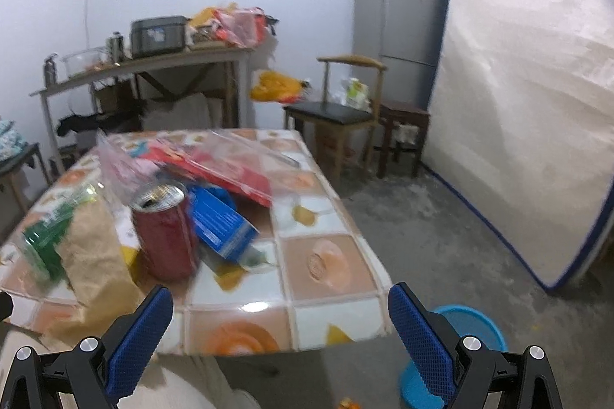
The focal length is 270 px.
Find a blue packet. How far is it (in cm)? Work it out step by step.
Pixel: (223, 225)
Edge pixels: (201, 240), (228, 205)
Span in the image = √((228 − 201)² + (240 − 205)²) = 44 px
Actual span ≈ 4.8 cm
Depth = focal length × actual span / span in the image = 270 × 4.8 / 44 = 29.5 cm
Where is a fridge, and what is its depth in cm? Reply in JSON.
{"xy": [400, 13], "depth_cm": 132.7}
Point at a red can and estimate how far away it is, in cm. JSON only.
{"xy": [166, 234], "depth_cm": 22.1}
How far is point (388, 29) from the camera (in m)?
1.410
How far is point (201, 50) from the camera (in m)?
0.881
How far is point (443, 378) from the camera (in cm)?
5.6
